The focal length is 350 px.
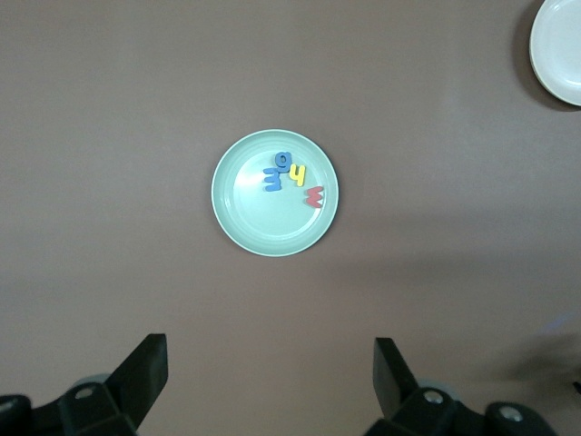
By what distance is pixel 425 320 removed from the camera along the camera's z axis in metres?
0.597

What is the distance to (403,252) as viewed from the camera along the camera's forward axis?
58.6 centimetres

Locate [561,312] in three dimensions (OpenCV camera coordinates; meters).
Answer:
(0.456, 0.153, 0.593)

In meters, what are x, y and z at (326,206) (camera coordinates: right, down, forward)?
(0.053, -0.024, 0.564)

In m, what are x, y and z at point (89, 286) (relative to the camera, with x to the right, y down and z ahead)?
(-0.350, 0.111, 0.599)

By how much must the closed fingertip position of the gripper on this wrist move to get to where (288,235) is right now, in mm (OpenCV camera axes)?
(2, -40, 412)

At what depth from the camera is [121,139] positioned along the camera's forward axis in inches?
22.60

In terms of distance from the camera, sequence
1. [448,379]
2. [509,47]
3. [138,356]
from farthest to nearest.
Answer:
[448,379]
[509,47]
[138,356]

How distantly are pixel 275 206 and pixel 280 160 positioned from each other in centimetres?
7.5

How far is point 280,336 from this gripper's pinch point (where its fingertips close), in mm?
459

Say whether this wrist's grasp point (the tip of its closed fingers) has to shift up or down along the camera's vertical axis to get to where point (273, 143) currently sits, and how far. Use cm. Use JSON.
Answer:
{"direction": "up", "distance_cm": 18.7}

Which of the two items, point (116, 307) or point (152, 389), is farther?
point (116, 307)

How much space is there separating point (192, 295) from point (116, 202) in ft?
0.662

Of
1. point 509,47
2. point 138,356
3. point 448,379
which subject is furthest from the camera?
point 448,379

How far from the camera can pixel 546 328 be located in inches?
23.47

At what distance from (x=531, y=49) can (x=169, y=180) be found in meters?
0.604

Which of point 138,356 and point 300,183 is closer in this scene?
point 138,356

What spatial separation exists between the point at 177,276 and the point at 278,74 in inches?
14.69

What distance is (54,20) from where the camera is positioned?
0.558 metres

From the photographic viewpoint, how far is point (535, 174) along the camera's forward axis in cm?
57.1

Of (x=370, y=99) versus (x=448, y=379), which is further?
(x=448, y=379)

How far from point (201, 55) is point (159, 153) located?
0.171 m

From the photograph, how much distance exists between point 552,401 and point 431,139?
0.501m

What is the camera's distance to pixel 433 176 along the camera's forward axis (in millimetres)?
574

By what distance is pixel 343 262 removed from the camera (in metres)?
0.589

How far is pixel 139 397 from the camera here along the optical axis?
0.404 ft

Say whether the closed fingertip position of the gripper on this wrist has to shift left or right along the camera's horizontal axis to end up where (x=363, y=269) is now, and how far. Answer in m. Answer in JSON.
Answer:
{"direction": "right", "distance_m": 0.128}
